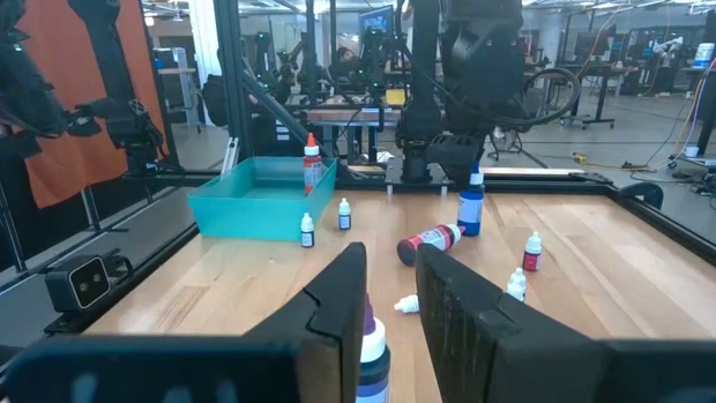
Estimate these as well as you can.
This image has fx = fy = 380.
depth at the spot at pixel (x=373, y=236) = 22.5 in
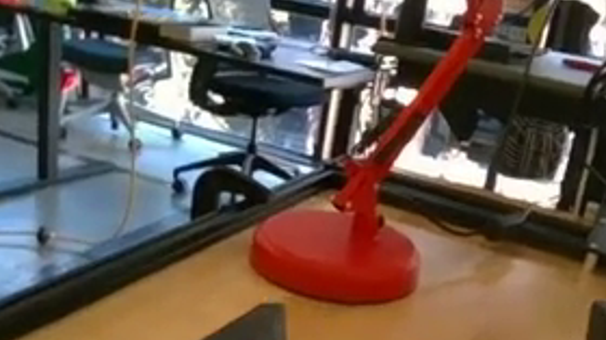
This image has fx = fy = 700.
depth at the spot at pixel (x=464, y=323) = 21.3 in
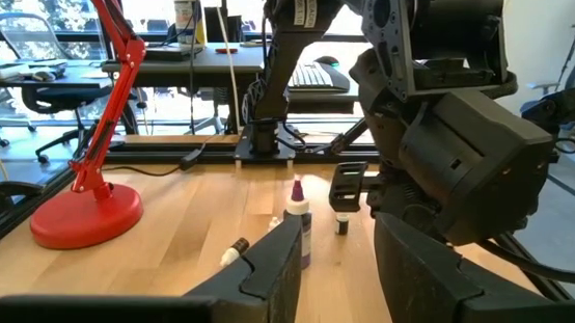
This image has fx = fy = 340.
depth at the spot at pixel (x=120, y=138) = 33.9 in
